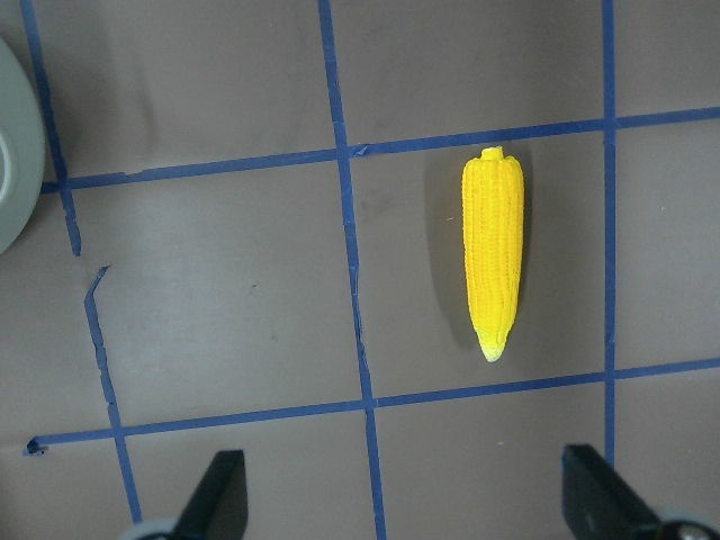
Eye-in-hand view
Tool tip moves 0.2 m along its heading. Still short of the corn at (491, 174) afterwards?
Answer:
yes
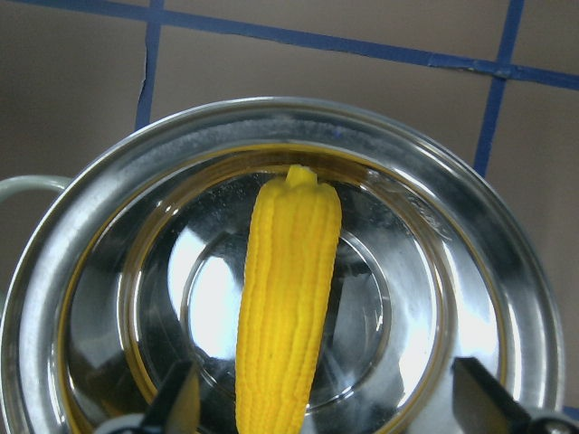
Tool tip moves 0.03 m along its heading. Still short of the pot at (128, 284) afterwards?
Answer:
yes
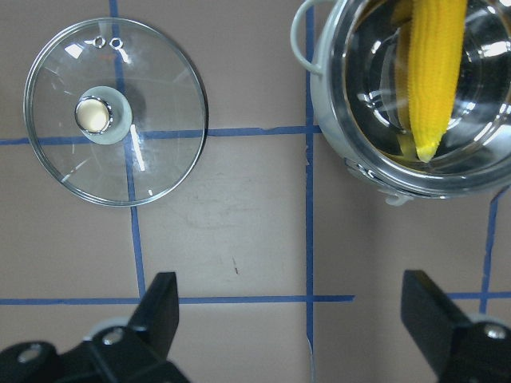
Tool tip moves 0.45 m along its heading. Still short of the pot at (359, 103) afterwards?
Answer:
no
